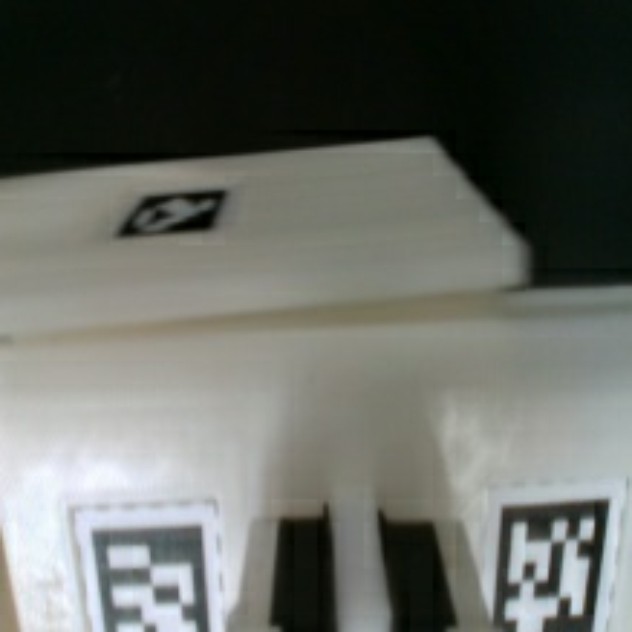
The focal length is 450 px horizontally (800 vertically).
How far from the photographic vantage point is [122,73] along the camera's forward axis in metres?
0.122

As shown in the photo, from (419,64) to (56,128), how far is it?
9.9 centimetres

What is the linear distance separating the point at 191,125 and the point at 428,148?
6.4 centimetres

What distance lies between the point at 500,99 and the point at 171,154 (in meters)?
0.090

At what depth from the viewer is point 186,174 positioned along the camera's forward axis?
0.120m

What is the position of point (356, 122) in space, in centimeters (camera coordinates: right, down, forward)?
(1.1, -3.0, 12.5)

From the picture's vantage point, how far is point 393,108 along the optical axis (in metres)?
0.124

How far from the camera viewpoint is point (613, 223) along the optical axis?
0.130m

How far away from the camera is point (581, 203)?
0.423 feet

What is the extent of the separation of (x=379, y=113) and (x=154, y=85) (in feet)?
0.199

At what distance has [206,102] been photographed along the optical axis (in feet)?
0.405

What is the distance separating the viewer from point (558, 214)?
130 millimetres

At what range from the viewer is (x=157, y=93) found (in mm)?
123

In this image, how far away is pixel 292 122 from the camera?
0.125 m

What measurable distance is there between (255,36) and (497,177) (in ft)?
0.230

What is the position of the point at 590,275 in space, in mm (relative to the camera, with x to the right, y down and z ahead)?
(80, -7, 133)

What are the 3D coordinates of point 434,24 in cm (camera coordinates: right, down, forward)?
(3.1, -4.3, 11.9)

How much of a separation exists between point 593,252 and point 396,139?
6.1 cm
